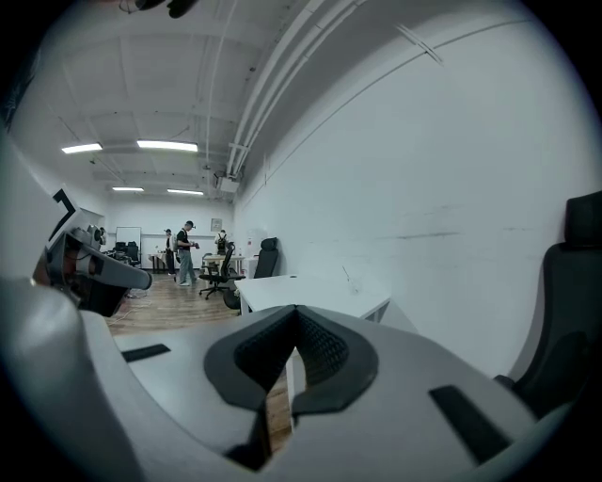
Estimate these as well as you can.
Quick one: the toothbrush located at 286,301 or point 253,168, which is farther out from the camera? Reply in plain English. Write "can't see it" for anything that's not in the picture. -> can't see it
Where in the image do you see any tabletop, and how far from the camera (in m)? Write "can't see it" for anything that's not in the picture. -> 301,292, 0.8 m
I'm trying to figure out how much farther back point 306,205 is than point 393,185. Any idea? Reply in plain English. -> Close to 0.7 m.
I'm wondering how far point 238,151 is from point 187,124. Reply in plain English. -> Estimated: 1.4 m.
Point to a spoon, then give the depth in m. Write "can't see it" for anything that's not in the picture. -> can't see it
